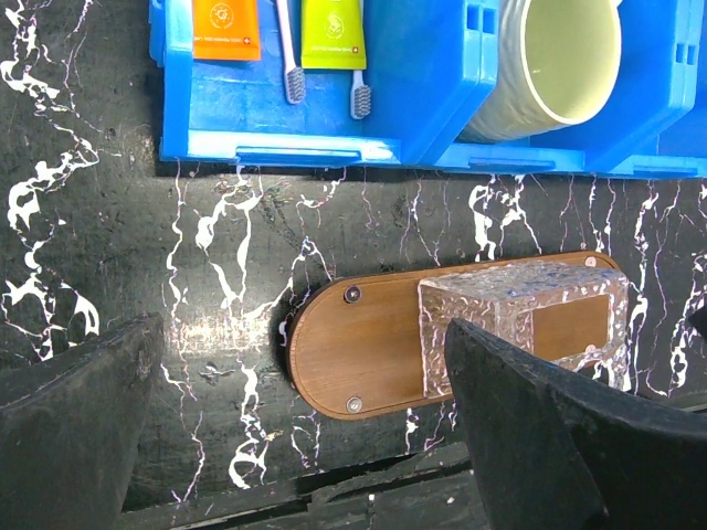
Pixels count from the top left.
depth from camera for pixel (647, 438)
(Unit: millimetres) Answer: About 65 mm
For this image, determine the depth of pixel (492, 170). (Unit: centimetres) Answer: About 35 cm
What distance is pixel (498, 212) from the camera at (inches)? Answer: About 16 in
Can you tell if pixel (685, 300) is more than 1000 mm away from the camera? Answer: No
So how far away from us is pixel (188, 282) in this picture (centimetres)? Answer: About 30 cm
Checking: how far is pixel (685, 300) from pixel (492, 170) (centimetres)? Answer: About 31 cm
